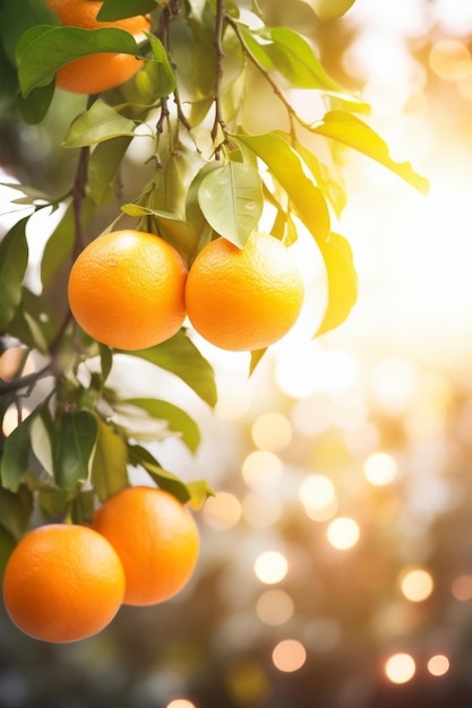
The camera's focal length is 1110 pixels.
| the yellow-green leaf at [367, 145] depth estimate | 690 millimetres |
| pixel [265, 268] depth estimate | 627 millimetres |
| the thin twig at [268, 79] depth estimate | 705 millimetres |
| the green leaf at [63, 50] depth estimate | 658 millimetres |
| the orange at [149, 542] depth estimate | 757 millimetres |
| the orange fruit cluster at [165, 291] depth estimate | 631 millimetres |
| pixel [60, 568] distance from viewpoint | 719 millimetres |
